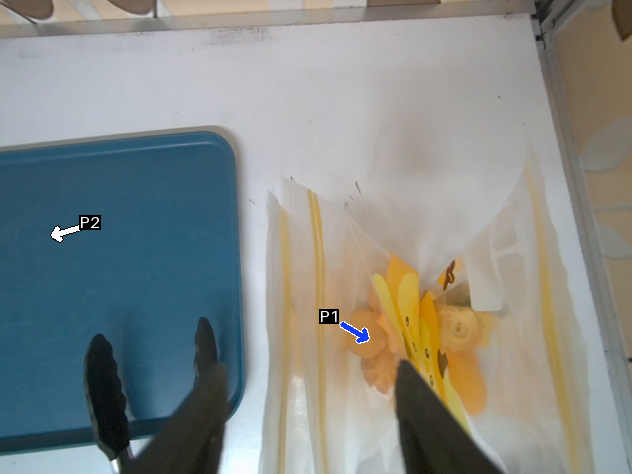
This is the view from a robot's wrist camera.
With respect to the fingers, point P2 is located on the left.
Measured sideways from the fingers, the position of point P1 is 0.055 metres right.
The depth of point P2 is 0.291 metres.
